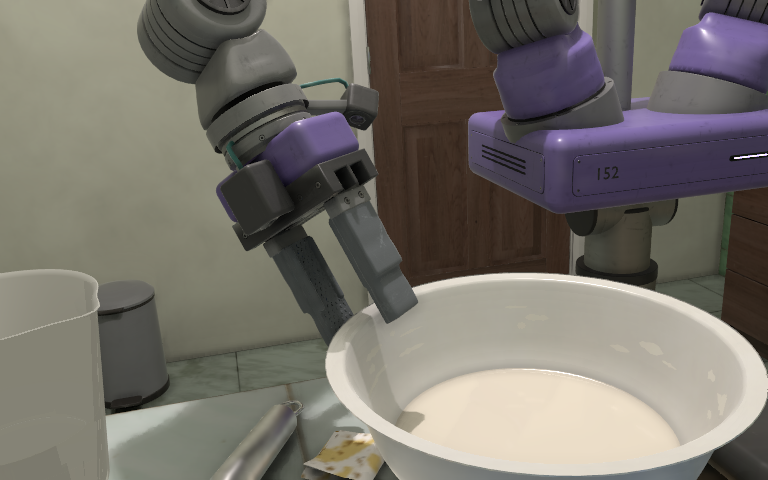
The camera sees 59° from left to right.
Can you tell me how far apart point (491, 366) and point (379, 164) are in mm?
1968

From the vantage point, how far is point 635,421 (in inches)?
16.45

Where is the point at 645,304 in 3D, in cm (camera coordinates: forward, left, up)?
(44.8, -17.3, -4.3)

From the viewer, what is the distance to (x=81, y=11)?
214.6cm

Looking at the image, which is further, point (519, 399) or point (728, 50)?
point (728, 50)

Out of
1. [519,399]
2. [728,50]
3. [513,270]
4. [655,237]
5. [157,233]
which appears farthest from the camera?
[655,237]

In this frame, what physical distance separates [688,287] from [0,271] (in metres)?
2.71

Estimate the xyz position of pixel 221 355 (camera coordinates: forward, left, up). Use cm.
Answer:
(256.9, 61.8, -43.9)

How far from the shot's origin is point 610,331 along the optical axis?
0.47 m

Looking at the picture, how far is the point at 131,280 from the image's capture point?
7.568 feet

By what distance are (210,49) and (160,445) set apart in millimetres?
271

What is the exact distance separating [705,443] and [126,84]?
2.27 metres

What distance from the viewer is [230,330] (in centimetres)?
256.8

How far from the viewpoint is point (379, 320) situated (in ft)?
1.47

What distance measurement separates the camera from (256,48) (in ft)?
1.40

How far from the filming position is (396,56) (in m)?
2.33

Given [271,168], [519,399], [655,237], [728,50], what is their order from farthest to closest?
[655,237] > [728,50] > [519,399] > [271,168]

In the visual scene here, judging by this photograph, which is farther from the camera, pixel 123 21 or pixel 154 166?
pixel 154 166

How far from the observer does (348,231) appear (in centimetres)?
41.3

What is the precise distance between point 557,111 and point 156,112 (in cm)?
175.2

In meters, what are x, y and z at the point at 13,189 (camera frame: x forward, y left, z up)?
(2.241, 1.229, 0.168)

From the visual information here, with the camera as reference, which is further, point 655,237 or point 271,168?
point 655,237

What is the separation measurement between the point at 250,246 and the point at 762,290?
7.302ft
